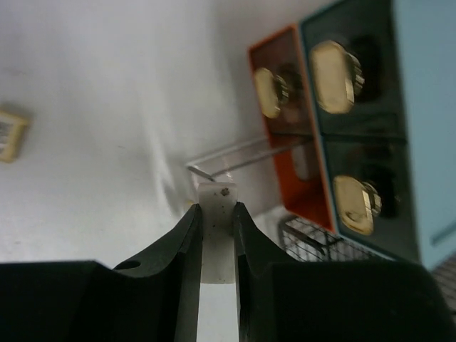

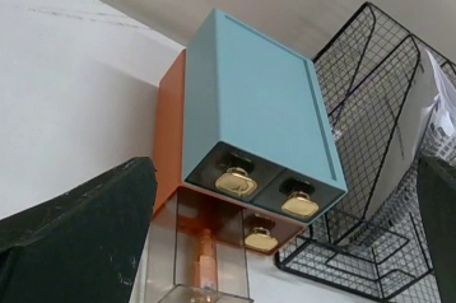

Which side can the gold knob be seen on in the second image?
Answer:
right
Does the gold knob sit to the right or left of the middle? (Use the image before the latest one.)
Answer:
right
